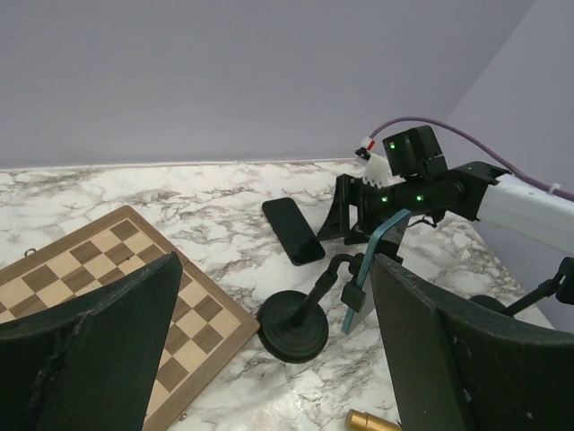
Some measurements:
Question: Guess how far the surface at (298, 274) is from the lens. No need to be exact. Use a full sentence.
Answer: The image puts the surface at (298, 274) at a depth of 605 mm.

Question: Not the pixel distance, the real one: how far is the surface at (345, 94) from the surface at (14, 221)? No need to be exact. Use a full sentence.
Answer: As the crow flies, the surface at (345, 94) to the surface at (14, 221) is 621 mm.

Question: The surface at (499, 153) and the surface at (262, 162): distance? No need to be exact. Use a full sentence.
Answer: As the crow flies, the surface at (499, 153) to the surface at (262, 162) is 559 mm.

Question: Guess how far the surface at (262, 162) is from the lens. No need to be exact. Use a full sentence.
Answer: The z-distance from the camera to the surface at (262, 162) is 770 mm.

